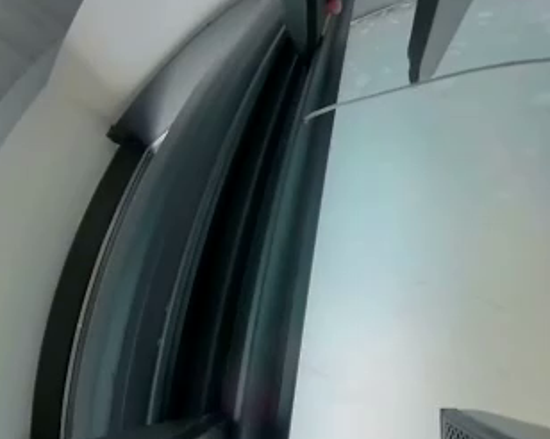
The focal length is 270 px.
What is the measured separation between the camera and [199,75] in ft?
1.953

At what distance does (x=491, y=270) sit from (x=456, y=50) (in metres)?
0.232

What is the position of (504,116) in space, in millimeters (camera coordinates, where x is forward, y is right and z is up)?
(151, 156, 85)

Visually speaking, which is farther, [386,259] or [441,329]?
[386,259]

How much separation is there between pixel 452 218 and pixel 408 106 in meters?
0.124

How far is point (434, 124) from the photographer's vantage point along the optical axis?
0.188 metres

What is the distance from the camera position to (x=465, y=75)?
19.5 centimetres

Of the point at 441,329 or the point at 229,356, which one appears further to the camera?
the point at 441,329

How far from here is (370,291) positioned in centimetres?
15.1

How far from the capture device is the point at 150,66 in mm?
643

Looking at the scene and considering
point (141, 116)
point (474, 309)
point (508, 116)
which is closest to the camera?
point (474, 309)

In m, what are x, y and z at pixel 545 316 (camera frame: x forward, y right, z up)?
(0.081, 0.126, -0.039)

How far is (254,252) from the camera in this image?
0.102 meters

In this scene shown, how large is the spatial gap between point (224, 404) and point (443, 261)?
13.2 centimetres

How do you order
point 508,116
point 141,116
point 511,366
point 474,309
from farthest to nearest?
point 141,116 → point 508,116 → point 474,309 → point 511,366

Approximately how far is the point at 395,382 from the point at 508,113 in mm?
202

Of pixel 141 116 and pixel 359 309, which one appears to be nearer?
pixel 359 309

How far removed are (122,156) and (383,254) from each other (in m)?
0.887

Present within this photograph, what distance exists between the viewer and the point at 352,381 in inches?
5.04

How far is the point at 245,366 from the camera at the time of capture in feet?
0.270

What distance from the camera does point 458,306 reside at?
113 mm

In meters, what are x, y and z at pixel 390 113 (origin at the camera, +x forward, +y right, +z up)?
(0.225, 0.096, 0.098)

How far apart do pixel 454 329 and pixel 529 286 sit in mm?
46
